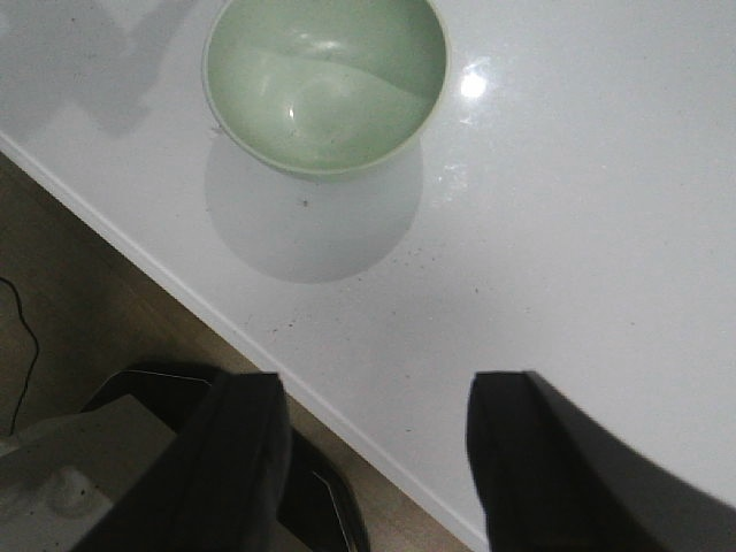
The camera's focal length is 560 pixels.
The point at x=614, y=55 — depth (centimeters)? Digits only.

38

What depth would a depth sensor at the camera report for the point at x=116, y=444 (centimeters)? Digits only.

79

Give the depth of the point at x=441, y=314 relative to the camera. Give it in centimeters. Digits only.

34

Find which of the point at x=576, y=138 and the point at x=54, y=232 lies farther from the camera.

point at x=54, y=232

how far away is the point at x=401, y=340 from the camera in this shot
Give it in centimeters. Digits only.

33

